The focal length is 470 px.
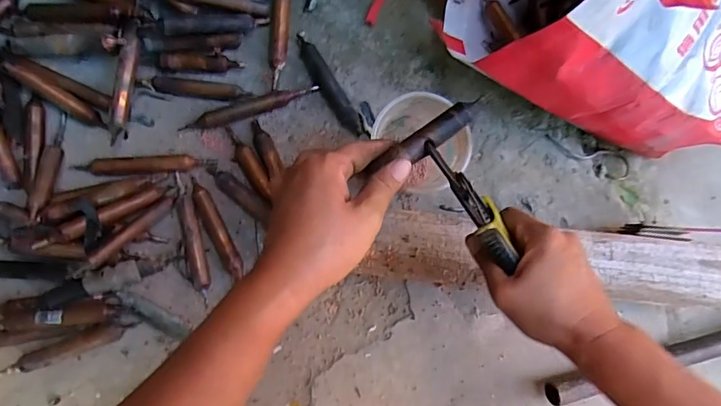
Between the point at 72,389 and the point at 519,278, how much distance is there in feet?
1.519

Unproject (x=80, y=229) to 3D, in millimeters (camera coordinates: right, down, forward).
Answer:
(-283, 27, 476)

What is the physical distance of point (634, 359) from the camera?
0.305 metres

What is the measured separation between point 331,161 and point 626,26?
0.987ft

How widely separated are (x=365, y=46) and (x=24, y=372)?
1.649 feet

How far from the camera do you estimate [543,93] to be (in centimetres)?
48.4

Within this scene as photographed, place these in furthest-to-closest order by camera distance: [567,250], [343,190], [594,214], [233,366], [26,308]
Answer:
[594,214] → [26,308] → [567,250] → [343,190] → [233,366]

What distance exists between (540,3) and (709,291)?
36.1 centimetres

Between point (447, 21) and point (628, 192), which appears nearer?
point (447, 21)

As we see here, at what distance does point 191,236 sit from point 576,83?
422 millimetres

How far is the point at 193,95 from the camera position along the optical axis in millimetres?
530

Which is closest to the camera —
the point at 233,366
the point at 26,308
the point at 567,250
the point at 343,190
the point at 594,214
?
the point at 233,366

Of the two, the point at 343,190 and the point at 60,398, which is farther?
the point at 60,398

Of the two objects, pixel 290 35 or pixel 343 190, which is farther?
pixel 290 35

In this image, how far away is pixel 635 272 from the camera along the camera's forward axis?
50.3cm

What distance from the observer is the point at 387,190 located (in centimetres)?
32.5

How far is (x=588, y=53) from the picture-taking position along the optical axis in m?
0.429

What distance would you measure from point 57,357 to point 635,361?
51.9 centimetres

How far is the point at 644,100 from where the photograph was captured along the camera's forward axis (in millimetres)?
470

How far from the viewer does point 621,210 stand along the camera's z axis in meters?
0.580

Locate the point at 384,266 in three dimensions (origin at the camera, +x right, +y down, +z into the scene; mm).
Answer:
(25, 66, 487)

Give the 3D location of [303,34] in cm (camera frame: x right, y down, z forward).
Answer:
(-6.6, -19.5, 54.7)

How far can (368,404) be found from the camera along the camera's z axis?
1.690 feet
